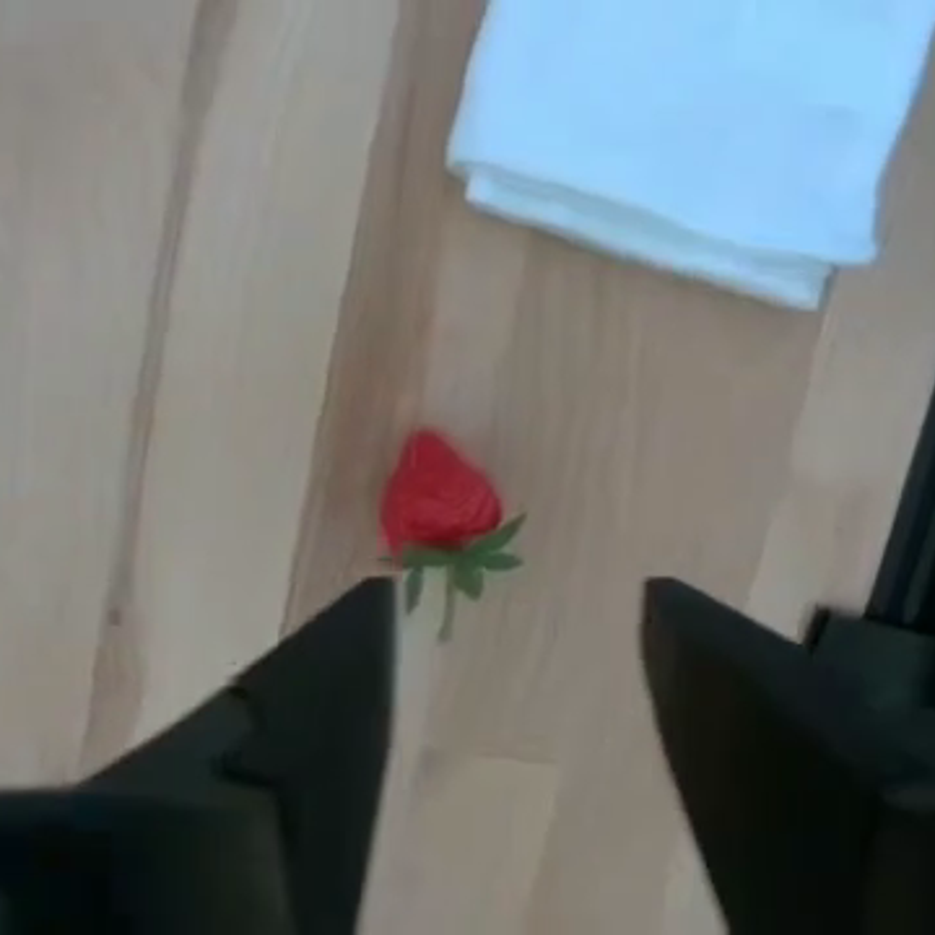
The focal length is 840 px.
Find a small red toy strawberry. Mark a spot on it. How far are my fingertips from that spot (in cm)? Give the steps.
Where the fingertips would meet: at (528, 623), depth: about 11.0 cm
Small red toy strawberry: at (448, 533), depth: about 21.0 cm
Forward = object depth - fingertip depth = 21.0 - 11.0 = 10.0 cm
Right of the fingertips: about -1.1 cm
Down from the fingertips: about -0.5 cm
Distance = sqrt(forward^2 + right^2 + down^2) = sqrt(10.0^2 + (-1.1)^2 + (-0.5)^2) = 10.1 cm
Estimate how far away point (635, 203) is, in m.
0.219
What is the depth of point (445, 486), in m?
0.212
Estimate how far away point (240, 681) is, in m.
0.076
